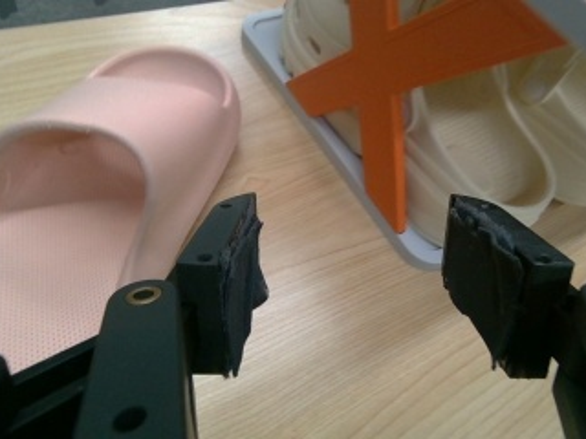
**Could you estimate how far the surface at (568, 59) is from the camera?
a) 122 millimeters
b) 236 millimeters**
b

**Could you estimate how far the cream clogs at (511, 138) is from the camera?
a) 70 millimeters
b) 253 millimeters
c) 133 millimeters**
b

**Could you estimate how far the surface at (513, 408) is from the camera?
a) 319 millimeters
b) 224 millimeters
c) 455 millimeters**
b

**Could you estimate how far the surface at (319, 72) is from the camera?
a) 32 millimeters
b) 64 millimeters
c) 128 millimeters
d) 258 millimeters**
d

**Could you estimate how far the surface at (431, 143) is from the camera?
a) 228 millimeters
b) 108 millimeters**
a

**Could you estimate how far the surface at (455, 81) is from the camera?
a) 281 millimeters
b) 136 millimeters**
a

